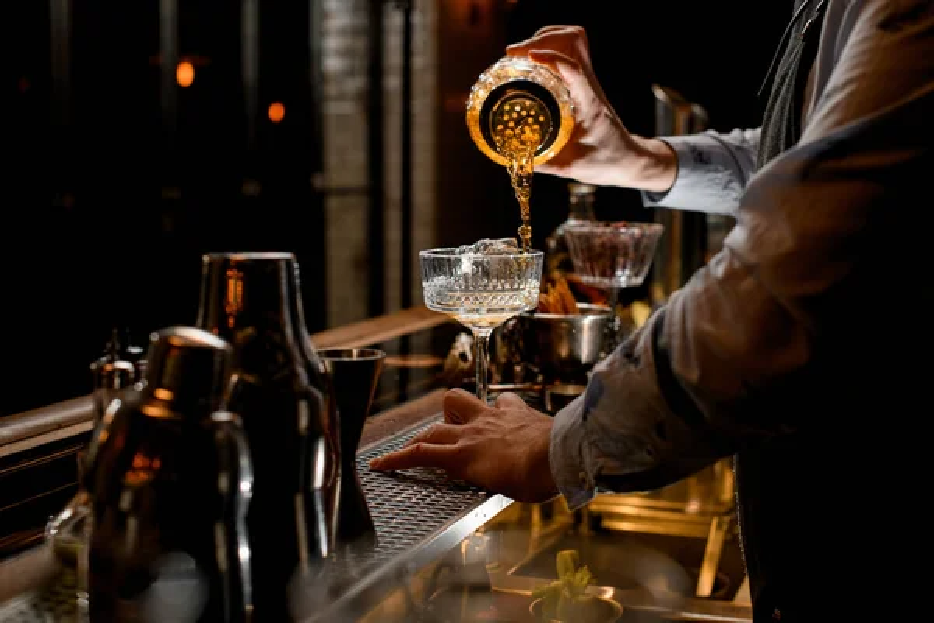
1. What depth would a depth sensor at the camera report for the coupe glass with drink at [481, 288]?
137.2 cm
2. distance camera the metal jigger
115.9 cm
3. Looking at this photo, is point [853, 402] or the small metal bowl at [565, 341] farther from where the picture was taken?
the small metal bowl at [565, 341]
